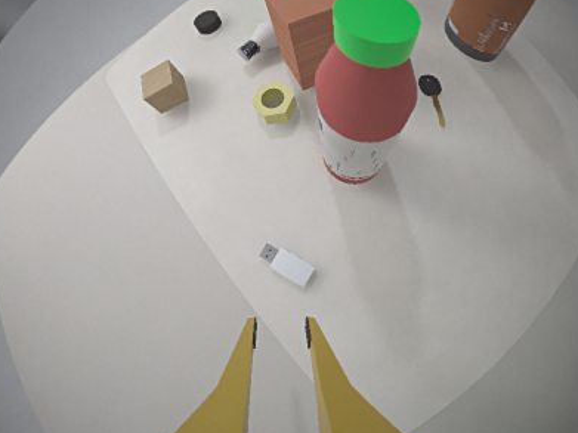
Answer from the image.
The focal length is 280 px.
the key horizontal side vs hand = Right.
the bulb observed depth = 223 millimetres.
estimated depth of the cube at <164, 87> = 227 millimetres.
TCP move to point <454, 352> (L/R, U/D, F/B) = 149 millimetres to the right / 64 millimetres down / 16 millimetres forward.
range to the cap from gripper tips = 301 millimetres.
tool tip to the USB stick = 71 millimetres.
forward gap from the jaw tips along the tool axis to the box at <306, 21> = 65 millimetres.
